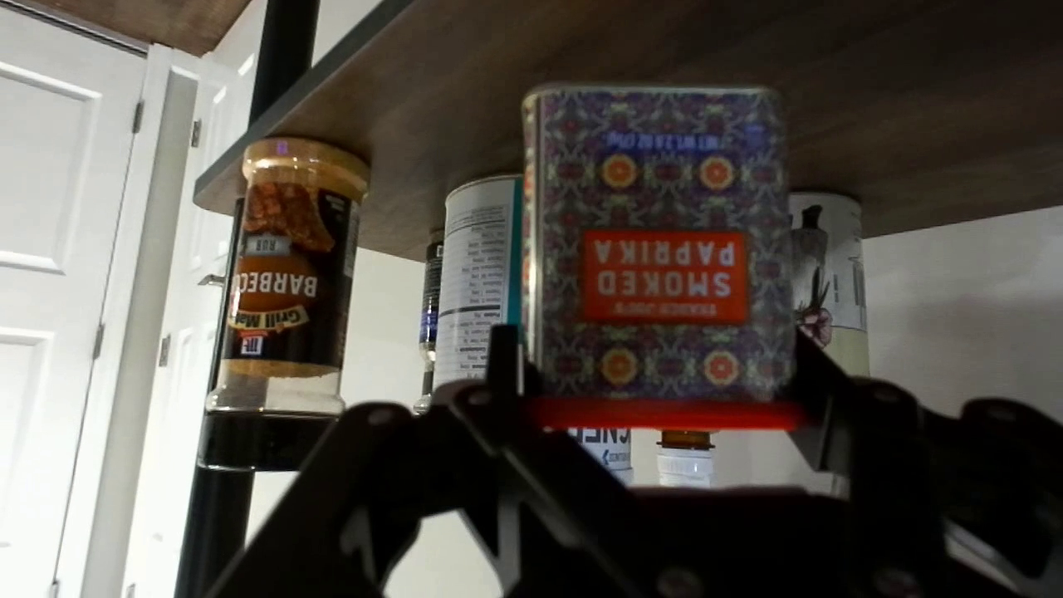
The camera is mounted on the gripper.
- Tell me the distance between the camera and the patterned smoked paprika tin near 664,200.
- 13.8 centimetres
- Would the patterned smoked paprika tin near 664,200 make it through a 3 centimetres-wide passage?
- No
